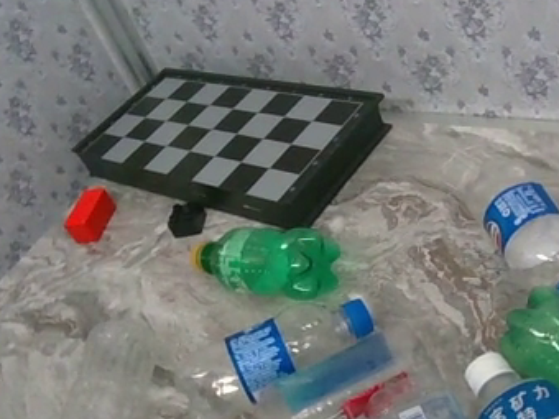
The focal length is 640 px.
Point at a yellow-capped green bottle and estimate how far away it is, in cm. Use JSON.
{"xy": [265, 262], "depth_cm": 53.8}
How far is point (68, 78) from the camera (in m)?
0.813
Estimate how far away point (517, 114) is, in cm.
68.9
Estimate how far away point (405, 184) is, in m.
0.644
